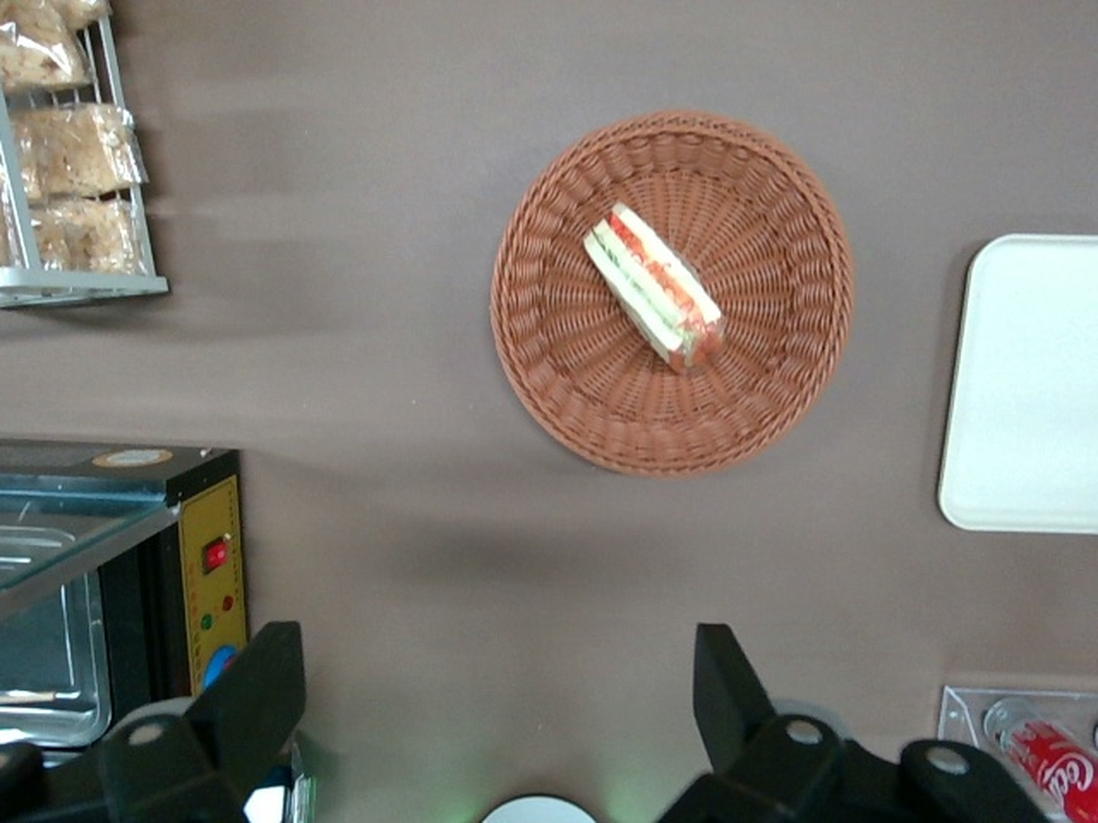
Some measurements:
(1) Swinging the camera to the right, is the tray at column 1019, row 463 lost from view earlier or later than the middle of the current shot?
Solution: Later
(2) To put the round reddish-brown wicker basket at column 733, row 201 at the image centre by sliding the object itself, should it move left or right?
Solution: Left
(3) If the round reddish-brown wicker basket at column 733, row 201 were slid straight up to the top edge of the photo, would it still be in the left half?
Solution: No
